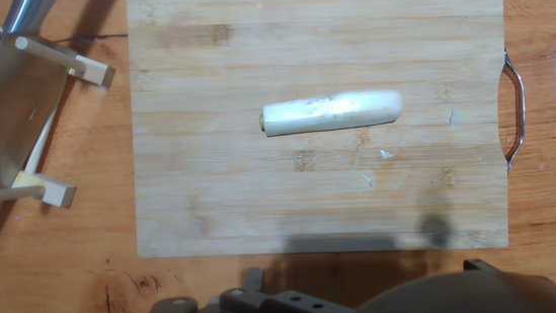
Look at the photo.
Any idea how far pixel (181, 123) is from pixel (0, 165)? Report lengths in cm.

Approx. 15.3 cm

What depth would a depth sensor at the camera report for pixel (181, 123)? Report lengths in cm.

Approx. 41.0 cm

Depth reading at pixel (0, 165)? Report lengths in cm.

Approx. 38.8 cm

